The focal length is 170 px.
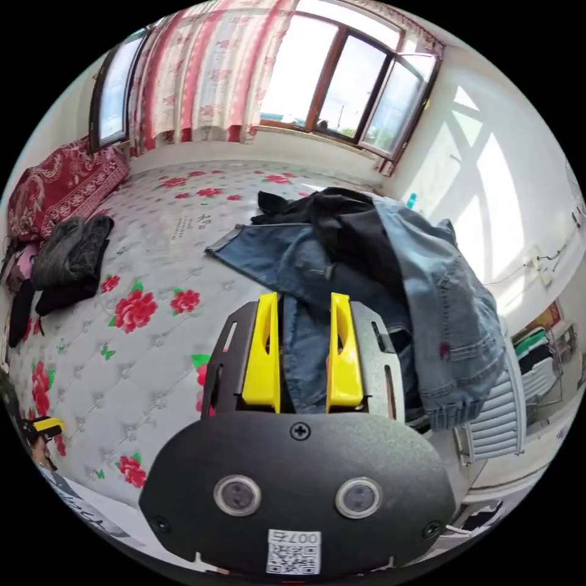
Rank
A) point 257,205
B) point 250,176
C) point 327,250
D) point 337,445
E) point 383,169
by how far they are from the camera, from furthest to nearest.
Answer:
point 383,169, point 250,176, point 257,205, point 327,250, point 337,445

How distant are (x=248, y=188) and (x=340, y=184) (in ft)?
3.152

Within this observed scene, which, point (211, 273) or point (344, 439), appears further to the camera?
point (211, 273)

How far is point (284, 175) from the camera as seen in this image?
1217 millimetres

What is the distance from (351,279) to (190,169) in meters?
1.628

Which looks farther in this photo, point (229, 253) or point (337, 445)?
point (229, 253)

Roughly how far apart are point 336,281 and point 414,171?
2101 mm

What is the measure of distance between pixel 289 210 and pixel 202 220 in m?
0.391

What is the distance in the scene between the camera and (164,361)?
313 mm

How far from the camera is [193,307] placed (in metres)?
0.409

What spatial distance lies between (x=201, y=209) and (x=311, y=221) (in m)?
0.583

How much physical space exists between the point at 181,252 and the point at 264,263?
31.0cm

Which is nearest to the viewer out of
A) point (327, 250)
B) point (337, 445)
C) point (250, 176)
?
point (337, 445)

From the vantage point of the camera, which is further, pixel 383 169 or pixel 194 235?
pixel 383 169

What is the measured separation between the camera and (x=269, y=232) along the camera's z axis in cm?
55.6

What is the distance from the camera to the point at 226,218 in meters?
0.681

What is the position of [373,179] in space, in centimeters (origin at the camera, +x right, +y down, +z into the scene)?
(92.7, -144.2, 162.9)

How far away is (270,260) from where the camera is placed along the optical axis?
51.8 cm

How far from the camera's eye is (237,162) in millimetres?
1207

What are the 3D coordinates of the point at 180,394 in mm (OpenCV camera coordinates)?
(-245, 200, 285)

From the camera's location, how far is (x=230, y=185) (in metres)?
0.919

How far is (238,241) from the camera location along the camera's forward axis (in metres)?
0.562

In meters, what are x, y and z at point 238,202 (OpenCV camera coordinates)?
(-0.301, -0.512, 0.788)
